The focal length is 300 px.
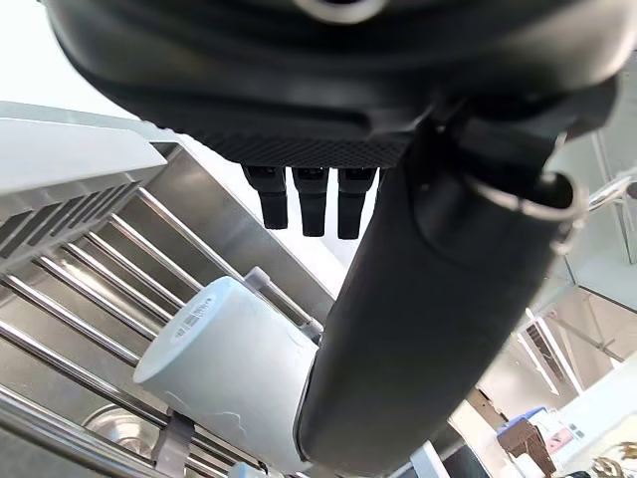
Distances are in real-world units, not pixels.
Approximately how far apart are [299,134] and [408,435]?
7.4 centimetres

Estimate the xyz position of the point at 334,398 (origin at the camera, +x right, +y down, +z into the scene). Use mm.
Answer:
(0, 36, 74)

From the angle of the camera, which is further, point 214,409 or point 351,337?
point 214,409

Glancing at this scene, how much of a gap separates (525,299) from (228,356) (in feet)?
0.47

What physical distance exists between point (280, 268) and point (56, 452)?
1.106ft

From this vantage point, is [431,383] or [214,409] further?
[214,409]

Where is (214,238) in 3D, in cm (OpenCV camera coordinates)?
(-14.7, -1.9, 36.8)

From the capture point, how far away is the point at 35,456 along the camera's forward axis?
0.224 ft

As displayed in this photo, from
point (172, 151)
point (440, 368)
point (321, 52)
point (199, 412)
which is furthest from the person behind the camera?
point (172, 151)

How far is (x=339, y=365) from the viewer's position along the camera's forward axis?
0.224ft

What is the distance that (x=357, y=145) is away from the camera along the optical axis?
0.06 meters

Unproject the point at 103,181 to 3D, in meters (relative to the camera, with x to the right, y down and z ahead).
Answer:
(-0.129, -0.040, 0.166)

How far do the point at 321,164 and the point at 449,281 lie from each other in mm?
44

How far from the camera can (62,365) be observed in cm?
14.1

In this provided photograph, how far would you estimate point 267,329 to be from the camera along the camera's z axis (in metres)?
0.18

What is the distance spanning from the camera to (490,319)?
0.06m

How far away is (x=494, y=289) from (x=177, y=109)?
60 millimetres

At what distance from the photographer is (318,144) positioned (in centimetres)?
6.7

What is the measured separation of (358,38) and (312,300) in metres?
0.41

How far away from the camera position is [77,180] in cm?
13.8

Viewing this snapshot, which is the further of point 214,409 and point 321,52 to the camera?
point 214,409

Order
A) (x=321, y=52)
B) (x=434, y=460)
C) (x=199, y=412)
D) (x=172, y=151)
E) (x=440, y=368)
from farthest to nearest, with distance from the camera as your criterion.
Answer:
(x=172, y=151)
(x=434, y=460)
(x=199, y=412)
(x=440, y=368)
(x=321, y=52)

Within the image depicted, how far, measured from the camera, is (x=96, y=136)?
0.17 metres
